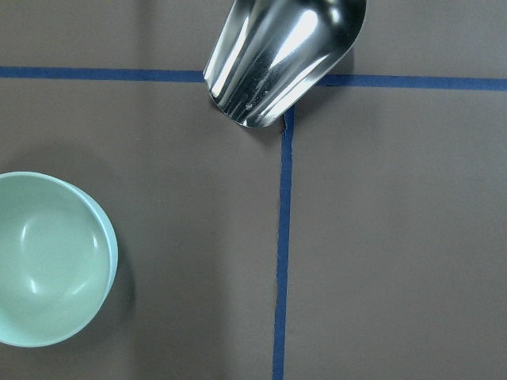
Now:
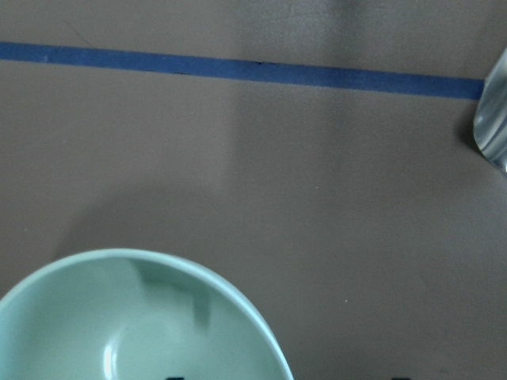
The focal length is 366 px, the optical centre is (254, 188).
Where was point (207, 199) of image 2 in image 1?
[76, 151]
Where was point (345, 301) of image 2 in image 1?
[160, 201]
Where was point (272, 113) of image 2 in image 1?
[108, 98]
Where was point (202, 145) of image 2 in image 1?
[70, 119]
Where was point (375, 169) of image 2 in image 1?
[169, 126]
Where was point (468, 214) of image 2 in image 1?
[220, 147]
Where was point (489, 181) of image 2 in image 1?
[230, 128]
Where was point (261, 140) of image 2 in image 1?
[104, 114]
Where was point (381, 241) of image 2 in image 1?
[176, 166]
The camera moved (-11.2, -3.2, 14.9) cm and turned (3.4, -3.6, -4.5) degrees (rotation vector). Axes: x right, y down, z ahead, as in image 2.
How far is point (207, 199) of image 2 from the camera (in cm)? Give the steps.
Match in image 1: (76, 151)
Lens distortion: small
Without the rotation = (76, 151) rotated by (-3.4, 3.6, 4.5) degrees = (107, 161)
Shift in x = 107 - 207 = -100 px
Pixels from centre = 107 - 254 = -147 px
Depth = (focal length × move right - pixels from centre × move ahead) / shift = (366 × (-11.2) - (-147) × 14.9) / (-100) = (-4099.2 - (-2190.3)) / (-100) = -1908.9 / (-100) = 19.1 cm
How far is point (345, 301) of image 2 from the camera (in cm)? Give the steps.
Match in image 1: (160, 201)
Lens distortion: small
Without the rotation = (160, 201) rotated by (-3.4, 3.6, 4.5) degrees = (182, 216)
Shift in x = 182 - 345 = -163 px
Pixels from centre = 182 - 254 = -72 px
Depth = (focal length × move right - pixels from centre × move ahead) / shift = (366 × (-11.2) - (-72) × 14.9) / (-163) = (-4099.2 - (-1072.8)) / (-163) = -3026.4 / (-163) = 18.6 cm
